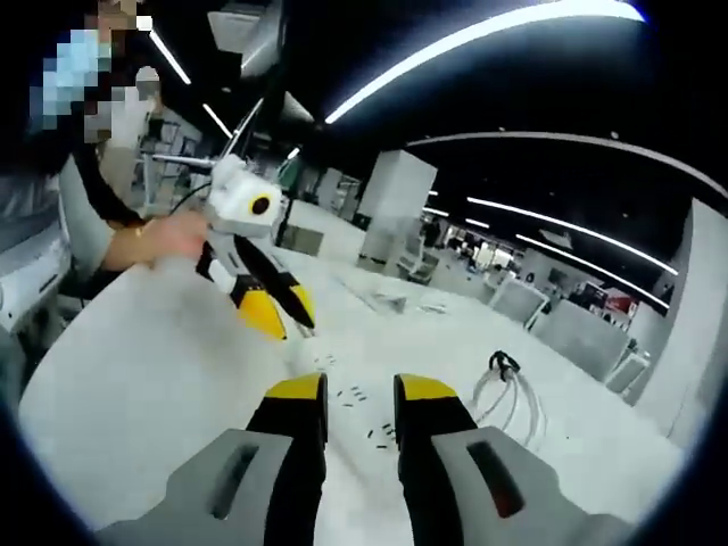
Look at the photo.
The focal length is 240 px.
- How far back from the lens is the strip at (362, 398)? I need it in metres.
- around 0.18 m
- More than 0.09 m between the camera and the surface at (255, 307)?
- yes
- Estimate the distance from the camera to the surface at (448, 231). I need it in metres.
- around 4.86 m
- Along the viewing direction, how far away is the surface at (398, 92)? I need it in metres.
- around 2.72 m
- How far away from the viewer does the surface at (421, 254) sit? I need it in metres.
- around 3.22 m
